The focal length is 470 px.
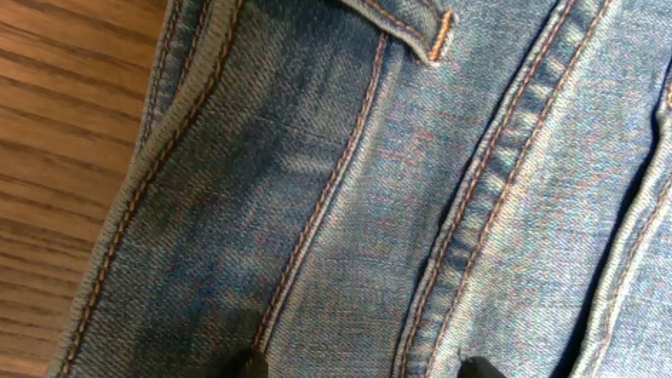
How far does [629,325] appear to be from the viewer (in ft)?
0.472

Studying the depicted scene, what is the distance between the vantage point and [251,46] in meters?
0.113

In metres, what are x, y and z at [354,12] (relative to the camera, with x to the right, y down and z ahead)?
(0.005, -0.043, 0.116)

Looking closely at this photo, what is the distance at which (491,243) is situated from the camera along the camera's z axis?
132mm

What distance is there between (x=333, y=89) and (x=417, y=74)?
23mm

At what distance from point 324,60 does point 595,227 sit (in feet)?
0.315

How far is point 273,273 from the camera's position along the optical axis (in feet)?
0.410

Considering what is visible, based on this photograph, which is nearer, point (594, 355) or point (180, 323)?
point (180, 323)

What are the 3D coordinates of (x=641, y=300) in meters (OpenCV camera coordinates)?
(0.100, 0.036, 0.143)

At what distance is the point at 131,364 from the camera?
117mm

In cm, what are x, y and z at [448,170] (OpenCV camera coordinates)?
(3.2, -0.5, 12.9)

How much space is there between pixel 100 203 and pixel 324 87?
6.8cm

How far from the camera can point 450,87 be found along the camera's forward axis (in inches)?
4.95

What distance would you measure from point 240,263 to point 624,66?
12.2cm

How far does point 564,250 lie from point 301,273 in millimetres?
80

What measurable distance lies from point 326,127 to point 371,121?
0.040ft

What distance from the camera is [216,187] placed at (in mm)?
117

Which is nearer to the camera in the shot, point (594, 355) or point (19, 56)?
point (19, 56)

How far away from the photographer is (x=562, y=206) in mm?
134

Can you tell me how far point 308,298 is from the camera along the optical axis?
0.420 feet
